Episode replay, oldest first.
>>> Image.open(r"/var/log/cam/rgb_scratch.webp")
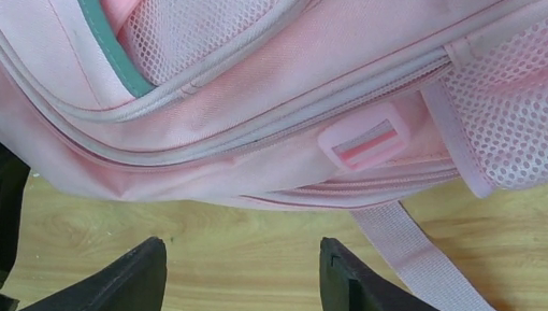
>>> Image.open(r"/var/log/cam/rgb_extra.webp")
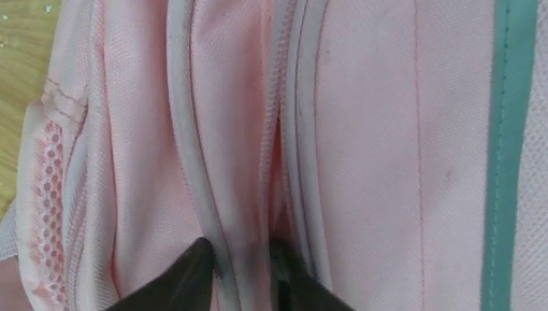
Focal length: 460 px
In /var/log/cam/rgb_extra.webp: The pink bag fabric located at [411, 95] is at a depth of 14.1 cm.
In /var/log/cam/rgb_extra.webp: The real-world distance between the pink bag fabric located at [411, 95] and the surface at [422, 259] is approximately 5.8 cm.
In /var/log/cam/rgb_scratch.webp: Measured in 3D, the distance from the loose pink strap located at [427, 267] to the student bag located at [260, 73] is 14.7 cm.
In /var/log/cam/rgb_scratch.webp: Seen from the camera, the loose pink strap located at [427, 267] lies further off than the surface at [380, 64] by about 9.7 cm.
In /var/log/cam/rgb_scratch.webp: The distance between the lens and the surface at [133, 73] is 17.0 cm.
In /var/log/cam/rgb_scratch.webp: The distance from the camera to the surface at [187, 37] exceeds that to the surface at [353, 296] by 6.9 cm.
